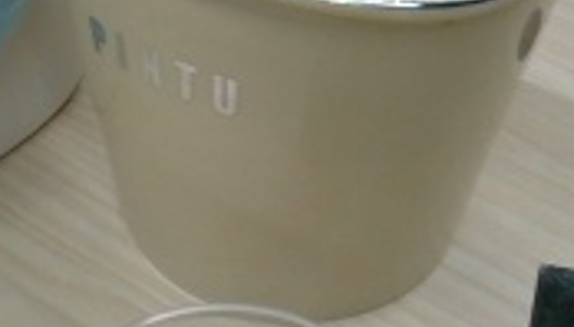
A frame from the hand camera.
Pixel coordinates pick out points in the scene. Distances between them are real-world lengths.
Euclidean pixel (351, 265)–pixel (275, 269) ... 2.4cm
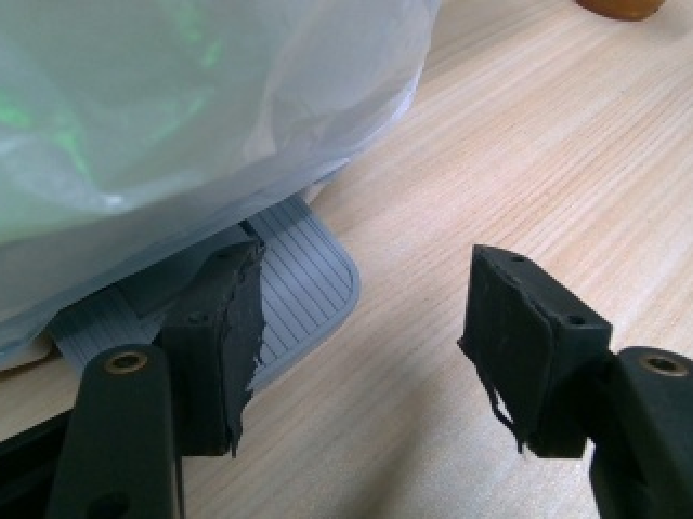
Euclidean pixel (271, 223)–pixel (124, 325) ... 4.5cm
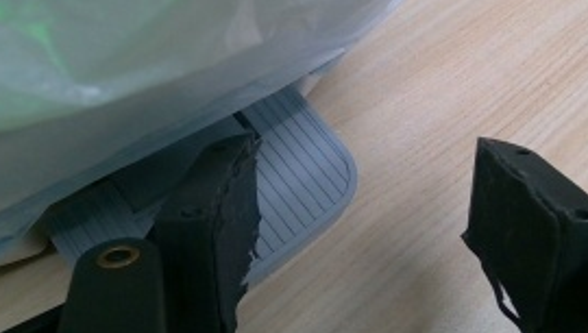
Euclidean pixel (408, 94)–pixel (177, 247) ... 10.3cm
